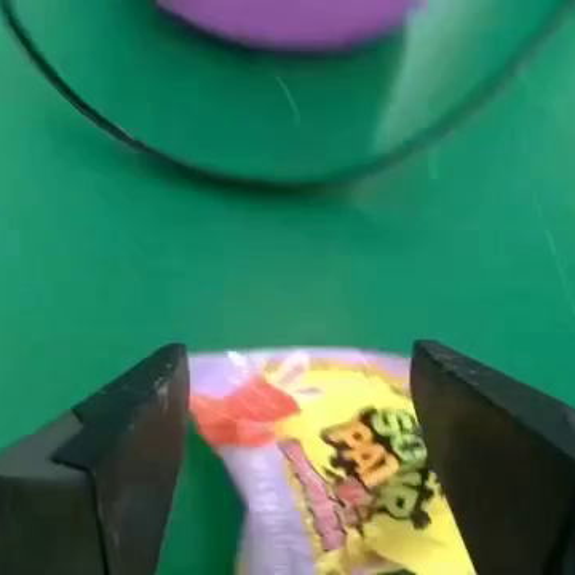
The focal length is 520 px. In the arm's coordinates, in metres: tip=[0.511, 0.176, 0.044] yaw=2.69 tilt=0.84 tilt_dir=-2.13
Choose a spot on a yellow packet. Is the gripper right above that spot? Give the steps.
Yellow packet: at (297, 392)
Spot straight below the gripper: (275, 403)
Error right in the picture ≈ 0.006 m
Error up in the picture ≈ 0.004 m
Picture right, in the arm's axes = (cos(yaw), sin(yaw)) = (cos(2.69), sin(2.69)) = (-0.900, 0.436)
Picture up, in the arm's axes = (-sin(yaw), cos(yaw)) = (-0.436, -0.900)
Move = error right * picture right + error up * picture up = 0.006 * (-0.900, 0.436) + 0.004 * (-0.436, -0.900) = (-0.007, -0.001) m
New position = tip + move = (0.511, 0.176) + (-0.007, -0.001) = (0.504, 0.175) m
Length of the move = sqrt((-0.007)^2 + (-0.001)^2) = 0.007 m
Lined up (within 0.02 m)? 0.007 < 0.02, so yes
